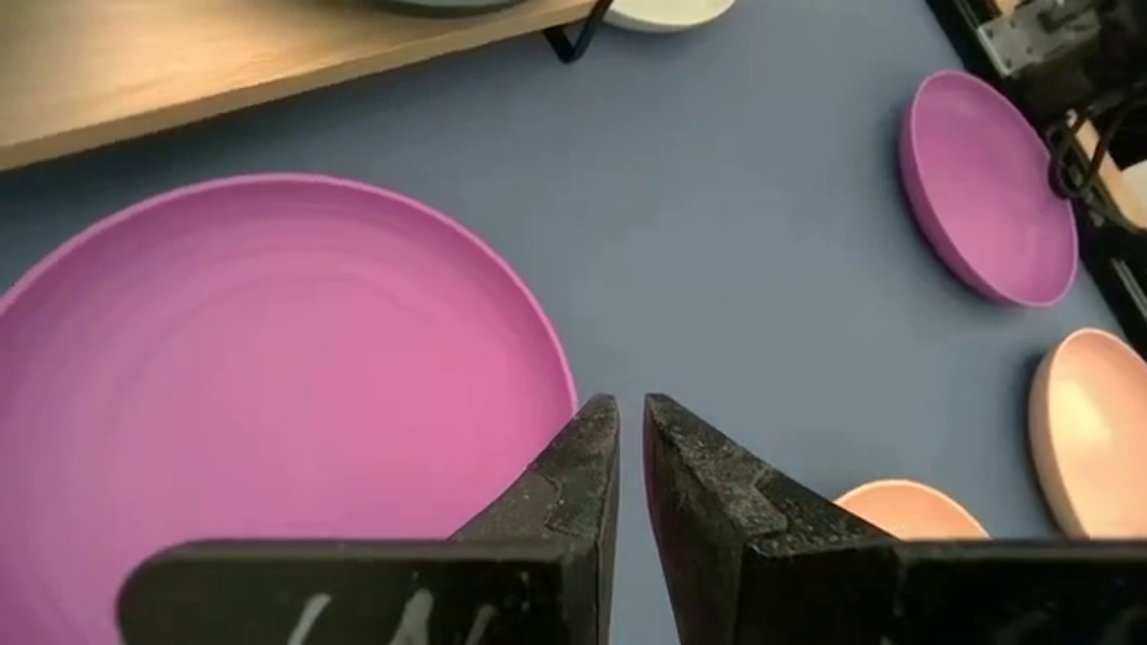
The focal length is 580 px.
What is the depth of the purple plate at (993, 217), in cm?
44.3
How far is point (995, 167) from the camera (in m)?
0.476
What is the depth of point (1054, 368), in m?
0.434
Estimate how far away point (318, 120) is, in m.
0.248
